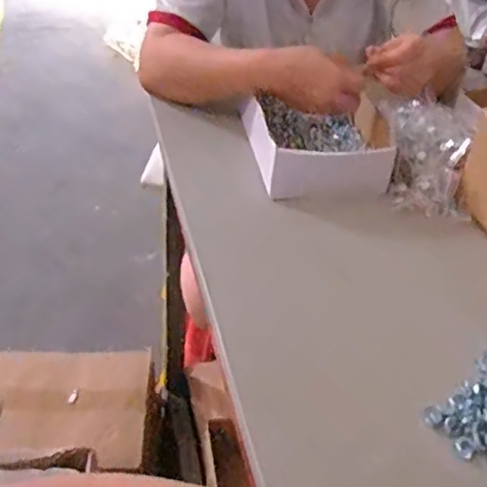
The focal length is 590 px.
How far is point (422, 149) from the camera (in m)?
0.732
